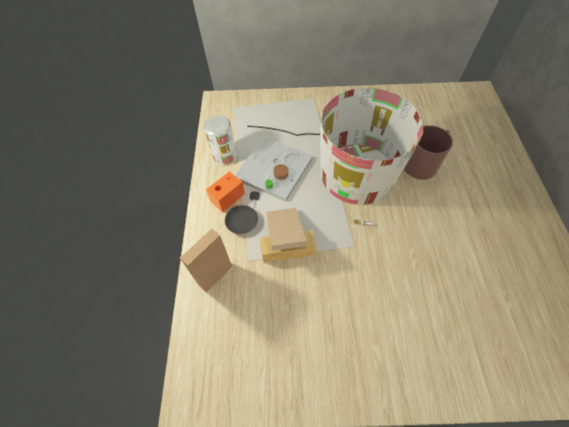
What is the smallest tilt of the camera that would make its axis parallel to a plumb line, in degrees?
about 31 degrees
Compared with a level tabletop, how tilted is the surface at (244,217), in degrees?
about 1 degree
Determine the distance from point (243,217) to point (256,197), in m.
about 0.067 m
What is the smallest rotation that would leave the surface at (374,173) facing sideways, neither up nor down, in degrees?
about 3 degrees
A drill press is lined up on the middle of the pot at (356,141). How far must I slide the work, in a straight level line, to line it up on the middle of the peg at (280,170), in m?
about 0.199 m
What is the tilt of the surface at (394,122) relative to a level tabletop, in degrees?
about 86 degrees
